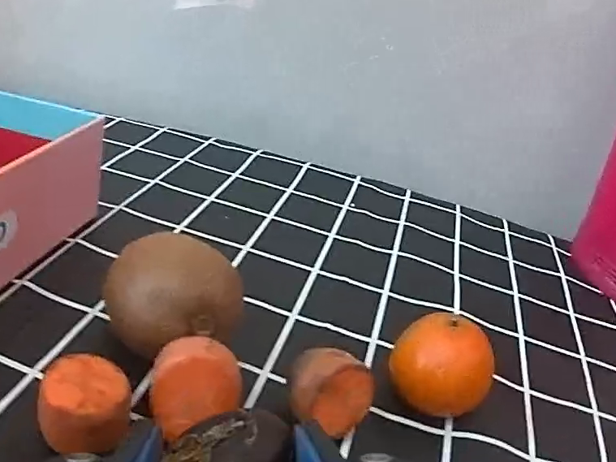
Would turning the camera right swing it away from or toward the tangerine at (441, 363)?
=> toward
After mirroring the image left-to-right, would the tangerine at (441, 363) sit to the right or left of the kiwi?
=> left
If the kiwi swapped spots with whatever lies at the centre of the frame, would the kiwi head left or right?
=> right
